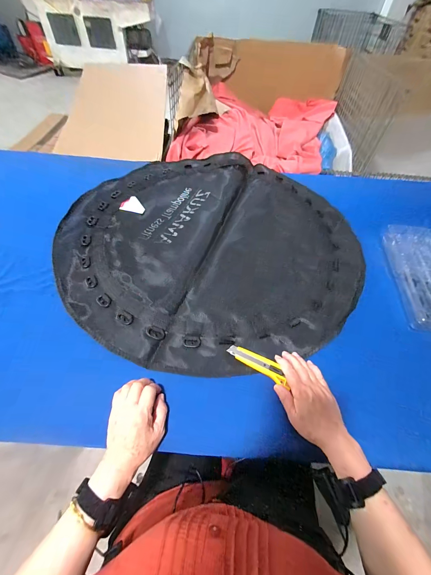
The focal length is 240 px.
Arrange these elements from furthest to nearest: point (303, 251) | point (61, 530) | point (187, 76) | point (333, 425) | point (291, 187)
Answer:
point (187, 76) > point (291, 187) > point (303, 251) > point (333, 425) > point (61, 530)

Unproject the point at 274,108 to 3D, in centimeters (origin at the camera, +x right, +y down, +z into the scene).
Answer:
(49.4, -149.7, 200.8)

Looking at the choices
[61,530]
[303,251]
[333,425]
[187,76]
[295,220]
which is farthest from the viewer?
[187,76]

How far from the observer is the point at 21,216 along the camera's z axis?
1320mm

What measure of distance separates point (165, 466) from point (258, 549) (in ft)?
1.149

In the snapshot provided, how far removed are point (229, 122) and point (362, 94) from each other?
119.0cm

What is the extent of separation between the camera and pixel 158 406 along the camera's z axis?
0.440 meters

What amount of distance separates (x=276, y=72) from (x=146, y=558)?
9.168 ft

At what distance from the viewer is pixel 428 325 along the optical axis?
597mm

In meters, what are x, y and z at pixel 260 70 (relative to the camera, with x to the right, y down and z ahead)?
(0.379, -1.831, 2.030)

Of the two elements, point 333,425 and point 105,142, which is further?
point 105,142

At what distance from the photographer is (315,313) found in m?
0.598

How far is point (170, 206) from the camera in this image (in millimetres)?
842

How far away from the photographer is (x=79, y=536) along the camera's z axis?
32.8 cm

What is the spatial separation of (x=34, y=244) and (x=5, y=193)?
32.5 centimetres

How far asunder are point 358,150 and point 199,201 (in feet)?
4.435

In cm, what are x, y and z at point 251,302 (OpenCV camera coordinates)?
(9.2, 3.7, 61.9)

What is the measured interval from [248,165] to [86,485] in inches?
43.56

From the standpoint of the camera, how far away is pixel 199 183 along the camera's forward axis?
925 mm

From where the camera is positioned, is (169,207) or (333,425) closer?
(333,425)

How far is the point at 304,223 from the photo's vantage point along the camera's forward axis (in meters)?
0.805

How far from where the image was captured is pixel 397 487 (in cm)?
99.0

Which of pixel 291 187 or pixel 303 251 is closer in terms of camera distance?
pixel 303 251
